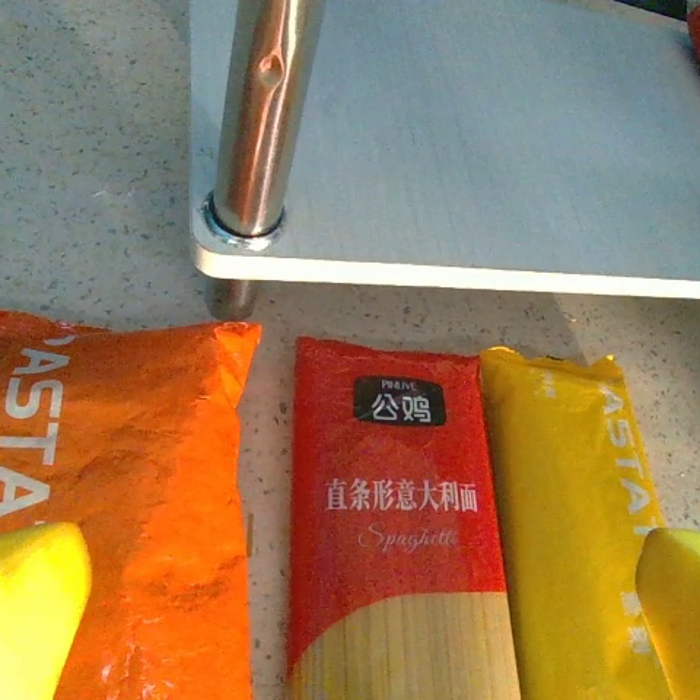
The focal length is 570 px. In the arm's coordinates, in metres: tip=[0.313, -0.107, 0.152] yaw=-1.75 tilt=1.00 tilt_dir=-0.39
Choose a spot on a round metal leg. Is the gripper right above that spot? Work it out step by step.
Round metal leg: pixel (231, 298)
Where the gripper would land: (253, 606)
Gap right in the image: about -0.021 m
Gap up in the image: about 0.123 m
Image right, in the arm's axes = (cos(yaw), sin(yaw)) = (cos(-1.75), sin(-1.75)) = (-0.178, -0.984)
Image up, in the arm's axes = (-sin(yaw), cos(yaw)) = (0.984, -0.178)
Move = gap right * image right + gap up * image up = -0.021 * (-0.178, -0.984) + 0.123 * (0.984, -0.178) = (0.125, -0.001) m
Target = tip + move = (0.313, -0.107) + (0.125, -0.001) = (0.438, -0.108) m
Distance to move = sqrt(0.125^2 + (-0.001)^2) = 0.125 m
Lined up (within 0.02 m)? 0.125 >= 0.02, so no
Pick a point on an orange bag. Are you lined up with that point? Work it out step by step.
Orange bag: pixel (26, 419)
Where the gripper would land: (253, 606)
Gap right in the image: about -0.079 m
Gap up in the image: about 0.048 m
Image right, in the arm's axes = (cos(yaw), sin(yaw)) = (cos(-1.75), sin(-1.75)) = (-0.178, -0.984)
Image up, in the arm's axes = (-sin(yaw), cos(yaw)) = (0.984, -0.178)
Move = gap right * image right + gap up * image up = -0.079 * (-0.178, -0.984) + 0.048 * (0.984, -0.178) = (0.061, 0.069) m
Target = tip + move = (0.313, -0.107) + (0.061, 0.069) = (0.374, -0.038) m
Distance to move = sqrt(0.061^2 + 0.069^2) = 0.092 m
Lined up (within 0.02 m)? 0.092 >= 0.02, so no
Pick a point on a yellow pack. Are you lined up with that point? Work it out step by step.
Yellow pack: pixel (575, 489)
Where the gripper would land: (253, 606)
Gap right in the image: about 0.131 m
Gap up in the image: about 0.048 m
Image right, in the arm's axes = (cos(yaw), sin(yaw)) = (cos(-1.75), sin(-1.75)) = (-0.178, -0.984)
Image up, in the arm's axes = (-sin(yaw), cos(yaw)) = (0.984, -0.178)
Move = gap right * image right + gap up * image up = 0.131 * (-0.178, -0.984) + 0.048 * (0.984, -0.178) = (0.024, -0.137) m
Target = tip + move = (0.313, -0.107) + (0.024, -0.137) = (0.337, -0.244) m
Distance to move = sqrt(0.024^2 + (-0.137)^2) = 0.139 m
Lined up (within 0.02 m)? 0.139 >= 0.02, so no
